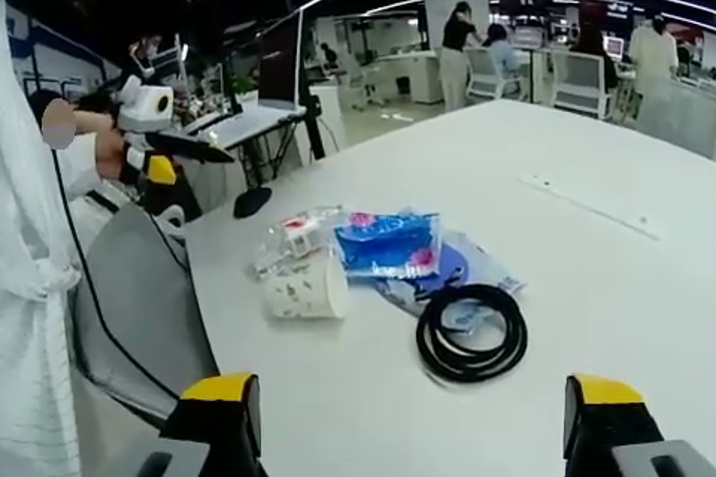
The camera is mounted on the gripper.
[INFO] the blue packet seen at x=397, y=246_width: 13.1 centimetres
